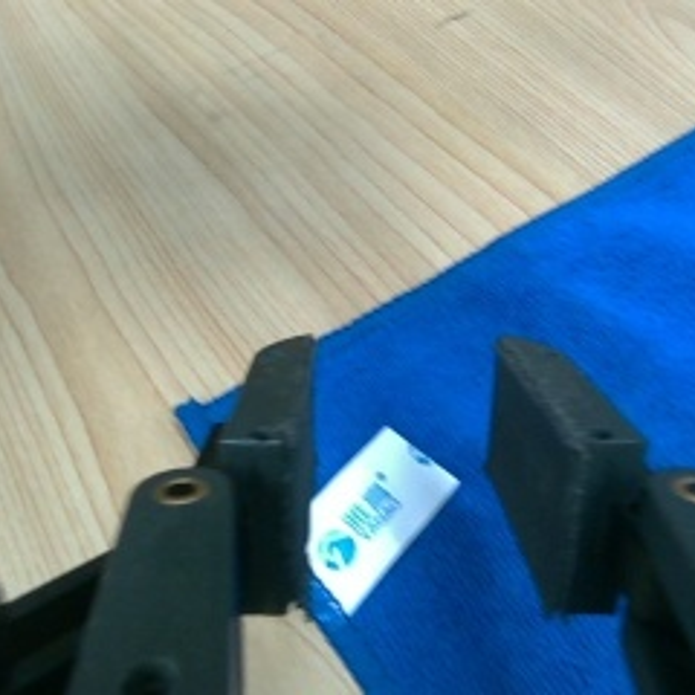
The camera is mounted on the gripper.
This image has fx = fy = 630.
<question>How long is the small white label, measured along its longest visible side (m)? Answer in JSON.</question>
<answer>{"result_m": 0.034}</answer>
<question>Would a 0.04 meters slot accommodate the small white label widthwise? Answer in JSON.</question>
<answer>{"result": true}</answer>
